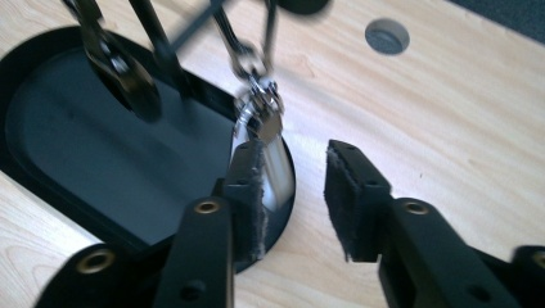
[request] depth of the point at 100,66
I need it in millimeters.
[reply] 136 millimeters
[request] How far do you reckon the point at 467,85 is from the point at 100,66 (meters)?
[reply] 0.334 meters
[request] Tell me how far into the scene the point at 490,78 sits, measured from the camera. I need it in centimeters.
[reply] 29.9 centimeters
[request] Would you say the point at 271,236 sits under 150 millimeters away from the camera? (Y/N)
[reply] N
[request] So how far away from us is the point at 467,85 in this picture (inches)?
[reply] 11.6 inches
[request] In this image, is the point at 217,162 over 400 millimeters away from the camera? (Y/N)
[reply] N
